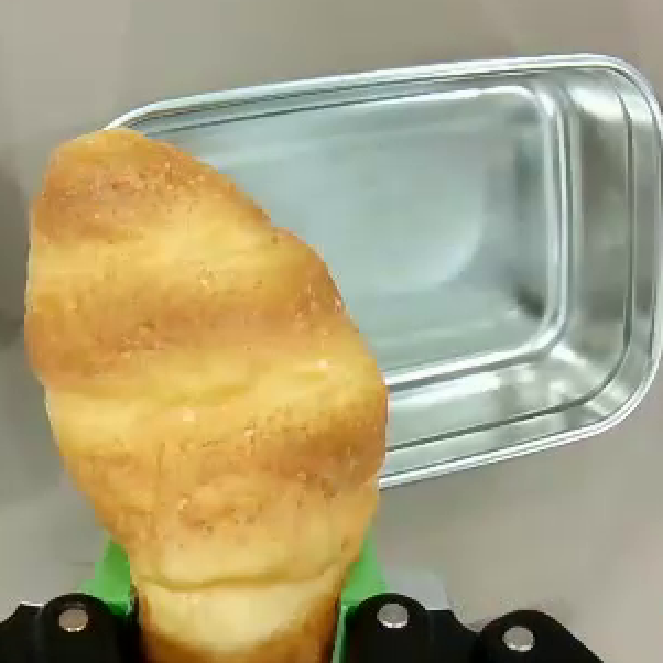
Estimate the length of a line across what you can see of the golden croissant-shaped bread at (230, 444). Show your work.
Physical span ≈ 4.5 cm
Endpoints: (90, 496), (383, 389)
Apparent span = √((383 − 90)² + (496 − 389)²) = 312 px
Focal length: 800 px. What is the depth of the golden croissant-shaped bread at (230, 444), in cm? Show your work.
Depth = focal length × physical span ÷ apparent span = 800 × 4.5 ÷ 312 = 11.5 cm
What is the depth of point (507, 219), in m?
0.282
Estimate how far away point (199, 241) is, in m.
0.109
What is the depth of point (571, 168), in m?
0.269
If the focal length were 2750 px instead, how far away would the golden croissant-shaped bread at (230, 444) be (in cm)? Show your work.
Depth = focal length × physical span ÷ apparent span = 2750 × 4.5 ÷ 312 = 39.7 cm
